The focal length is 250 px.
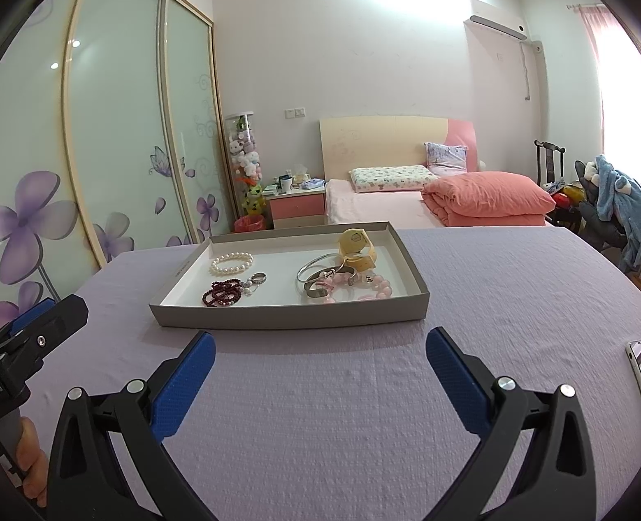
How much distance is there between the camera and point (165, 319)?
0.268 m

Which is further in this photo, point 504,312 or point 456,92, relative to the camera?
point 456,92

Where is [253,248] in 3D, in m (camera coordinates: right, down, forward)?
(-0.118, -0.021, 0.436)

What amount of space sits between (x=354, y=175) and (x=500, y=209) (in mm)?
1176

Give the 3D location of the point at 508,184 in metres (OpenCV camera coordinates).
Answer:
(0.990, -0.398, 1.024)

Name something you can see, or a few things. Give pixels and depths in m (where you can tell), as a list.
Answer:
- grey cardboard tray [288, 316]: 0.252 m
- small silver ring [258, 277]
- yellow watch [356, 245]: 0.390 m
- white pearl bracelet [232, 263]
- pink bead bracelet [376, 284]
- dark red bead bracelet [221, 294]

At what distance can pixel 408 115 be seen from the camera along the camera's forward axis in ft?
6.209

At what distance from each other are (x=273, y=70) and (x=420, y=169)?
1.563 m

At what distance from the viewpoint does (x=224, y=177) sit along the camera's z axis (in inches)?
83.15

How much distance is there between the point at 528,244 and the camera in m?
0.365

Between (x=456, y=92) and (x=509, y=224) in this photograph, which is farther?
(x=456, y=92)

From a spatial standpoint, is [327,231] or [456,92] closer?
[327,231]

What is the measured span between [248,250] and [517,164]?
3.010 metres

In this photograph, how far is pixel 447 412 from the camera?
155 millimetres

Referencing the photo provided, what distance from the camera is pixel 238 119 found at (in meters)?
1.844

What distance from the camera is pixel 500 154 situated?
2015 mm

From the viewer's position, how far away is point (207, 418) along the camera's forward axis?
0.558 feet

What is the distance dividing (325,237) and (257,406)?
302mm
